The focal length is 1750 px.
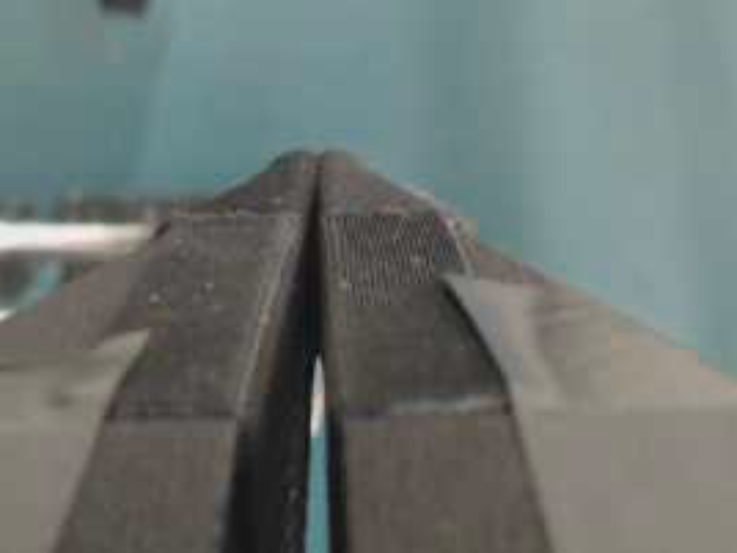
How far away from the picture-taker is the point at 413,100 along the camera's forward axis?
0.528 meters

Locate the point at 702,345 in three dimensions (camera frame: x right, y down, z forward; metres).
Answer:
(0.089, 0.018, 0.468)

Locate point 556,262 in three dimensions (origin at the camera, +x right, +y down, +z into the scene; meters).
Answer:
(0.052, -0.004, 0.486)

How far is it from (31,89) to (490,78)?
141 mm

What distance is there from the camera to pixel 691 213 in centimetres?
49.6

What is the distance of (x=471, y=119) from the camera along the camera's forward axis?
0.522 m

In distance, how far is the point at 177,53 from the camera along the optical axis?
545mm

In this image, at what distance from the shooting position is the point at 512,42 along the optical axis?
0.542 m

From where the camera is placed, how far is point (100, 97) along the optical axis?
534mm

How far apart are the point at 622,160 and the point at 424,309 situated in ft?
1.358

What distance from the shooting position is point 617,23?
0.544 meters

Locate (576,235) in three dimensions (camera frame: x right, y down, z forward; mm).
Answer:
(58, -12, 492)

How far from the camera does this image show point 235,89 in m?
0.534

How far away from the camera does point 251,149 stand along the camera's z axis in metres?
0.518
